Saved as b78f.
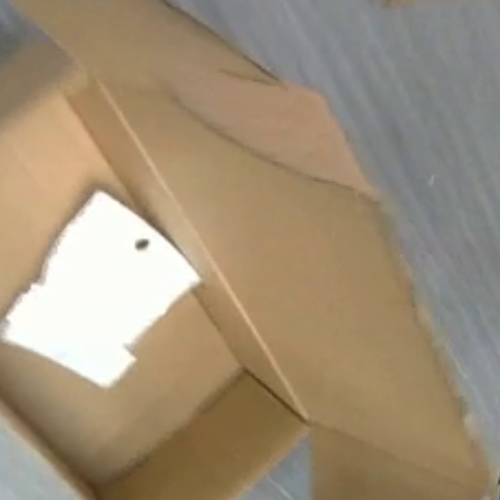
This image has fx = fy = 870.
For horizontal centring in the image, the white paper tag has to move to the right.
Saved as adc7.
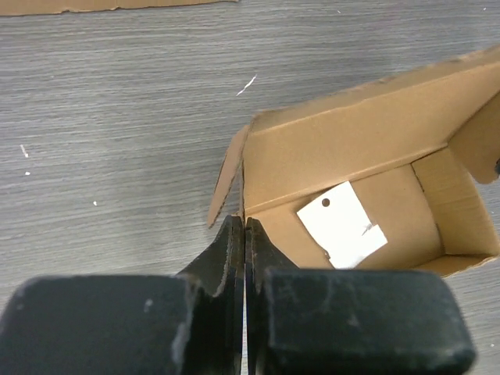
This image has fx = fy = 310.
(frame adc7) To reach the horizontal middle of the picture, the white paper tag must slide left.
